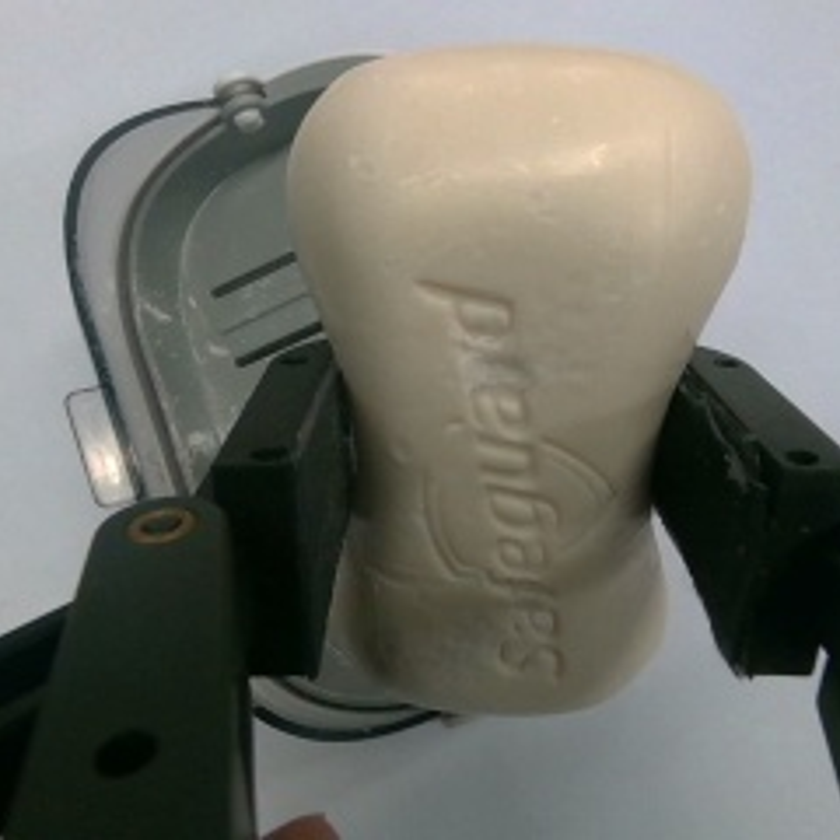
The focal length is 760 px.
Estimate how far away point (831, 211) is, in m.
0.200
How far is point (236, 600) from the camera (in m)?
0.068
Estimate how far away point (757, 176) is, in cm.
20.0
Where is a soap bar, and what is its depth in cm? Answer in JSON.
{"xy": [519, 187], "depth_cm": 7.9}
